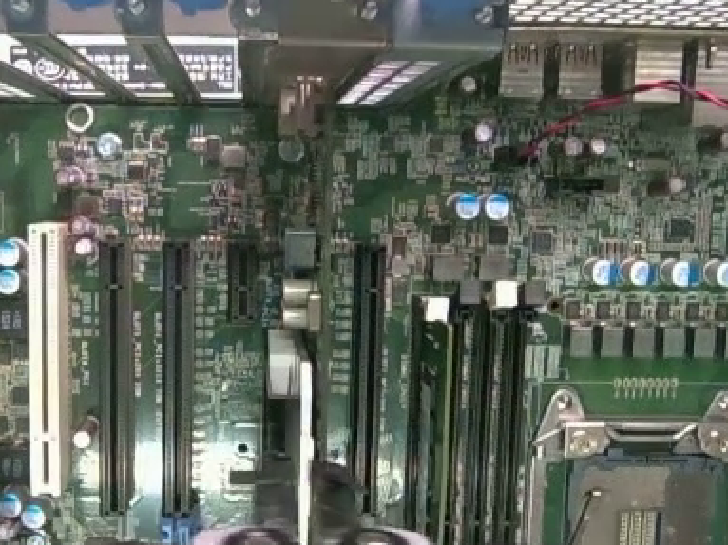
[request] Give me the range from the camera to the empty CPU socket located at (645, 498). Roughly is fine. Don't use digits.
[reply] twenty-seven centimetres
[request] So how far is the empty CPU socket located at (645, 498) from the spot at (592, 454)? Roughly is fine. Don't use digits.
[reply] three centimetres
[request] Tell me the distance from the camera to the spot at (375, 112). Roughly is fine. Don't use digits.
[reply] twenty-four centimetres
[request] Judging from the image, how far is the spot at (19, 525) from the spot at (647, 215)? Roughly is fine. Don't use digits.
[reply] twenty-three centimetres
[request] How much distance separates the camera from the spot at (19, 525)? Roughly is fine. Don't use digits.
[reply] twenty-three centimetres
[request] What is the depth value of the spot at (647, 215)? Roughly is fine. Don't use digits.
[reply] twenty-six centimetres
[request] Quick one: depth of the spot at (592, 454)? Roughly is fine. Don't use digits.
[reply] twenty-six centimetres
